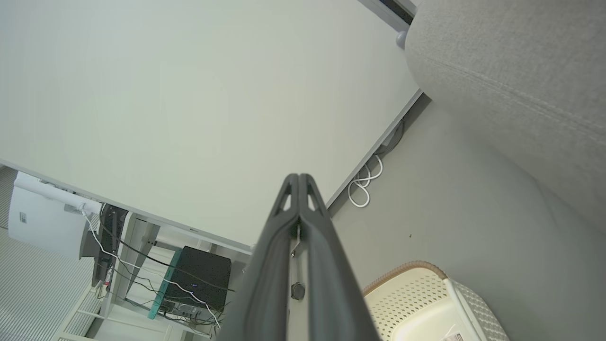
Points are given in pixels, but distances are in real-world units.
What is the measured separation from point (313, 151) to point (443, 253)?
464mm

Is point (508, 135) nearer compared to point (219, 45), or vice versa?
point (508, 135)

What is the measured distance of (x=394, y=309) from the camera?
1.619 ft

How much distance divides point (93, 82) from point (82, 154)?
0.260 meters

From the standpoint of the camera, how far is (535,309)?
13.42 inches

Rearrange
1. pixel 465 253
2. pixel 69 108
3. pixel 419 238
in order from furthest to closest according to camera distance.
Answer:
pixel 69 108, pixel 419 238, pixel 465 253

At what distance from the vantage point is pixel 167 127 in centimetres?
70.0

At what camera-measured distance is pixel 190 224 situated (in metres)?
0.917

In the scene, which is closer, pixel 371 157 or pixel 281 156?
pixel 281 156

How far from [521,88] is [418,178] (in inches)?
20.37

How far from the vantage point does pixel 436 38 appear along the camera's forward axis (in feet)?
0.979

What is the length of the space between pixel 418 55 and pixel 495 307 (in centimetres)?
45.5

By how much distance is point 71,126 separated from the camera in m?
0.672

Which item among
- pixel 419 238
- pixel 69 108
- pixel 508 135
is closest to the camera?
pixel 508 135

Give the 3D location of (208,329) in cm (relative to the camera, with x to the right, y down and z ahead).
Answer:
(-77.9, 135.4, 189.7)

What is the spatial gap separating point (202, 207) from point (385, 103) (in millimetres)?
744

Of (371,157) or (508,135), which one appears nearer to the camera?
(508,135)

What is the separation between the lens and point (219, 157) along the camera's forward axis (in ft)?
2.524

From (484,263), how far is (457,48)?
1.346ft

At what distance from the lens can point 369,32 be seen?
1.999 feet

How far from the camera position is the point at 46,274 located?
1.939m

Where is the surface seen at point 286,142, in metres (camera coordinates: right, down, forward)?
(-0.048, -0.085, 0.761)

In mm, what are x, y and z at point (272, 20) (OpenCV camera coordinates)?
(-72, -376, 577)
